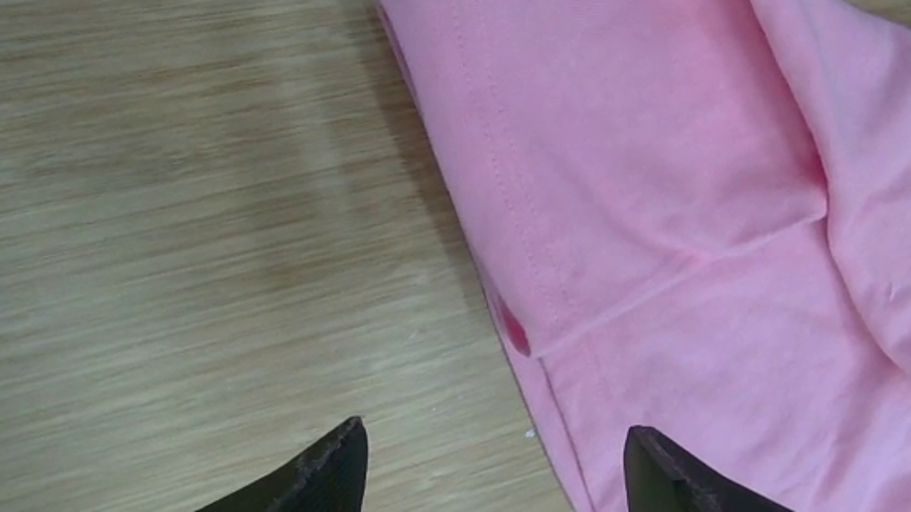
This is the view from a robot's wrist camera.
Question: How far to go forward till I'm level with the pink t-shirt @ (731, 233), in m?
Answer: 0.087 metres along the approach axis.

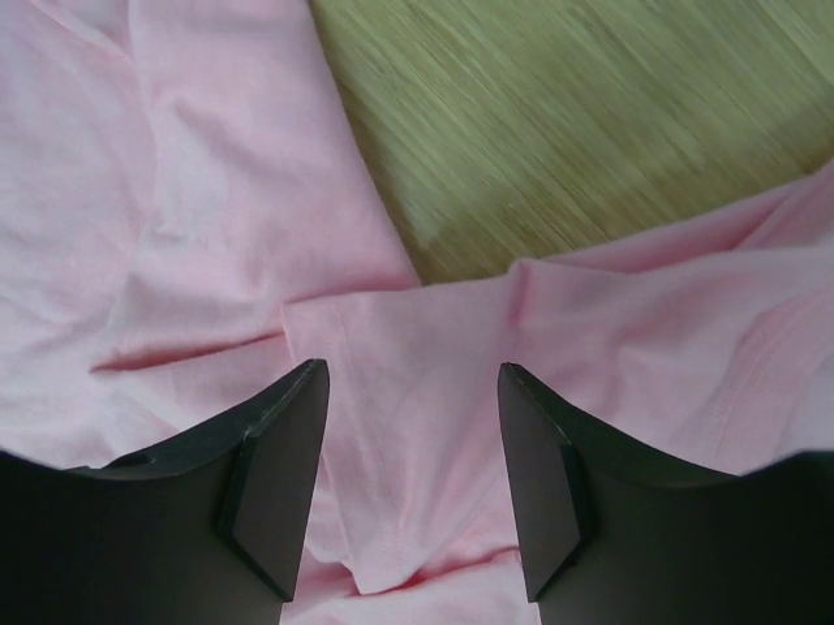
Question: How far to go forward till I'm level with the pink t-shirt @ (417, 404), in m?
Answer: 0.015 metres along the approach axis.

